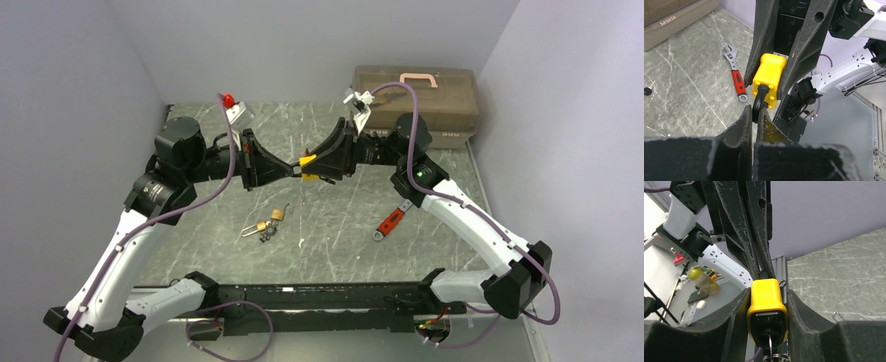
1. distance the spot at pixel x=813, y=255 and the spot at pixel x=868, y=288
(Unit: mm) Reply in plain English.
283 millimetres or so.
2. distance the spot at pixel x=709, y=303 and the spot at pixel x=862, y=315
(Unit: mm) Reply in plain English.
694 millimetres or so.
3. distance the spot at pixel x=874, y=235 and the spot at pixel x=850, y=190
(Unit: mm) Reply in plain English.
201 millimetres or so.
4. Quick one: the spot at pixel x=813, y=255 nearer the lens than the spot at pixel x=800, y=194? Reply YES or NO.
NO
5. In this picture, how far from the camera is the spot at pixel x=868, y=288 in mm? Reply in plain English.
It's about 521 millimetres away.
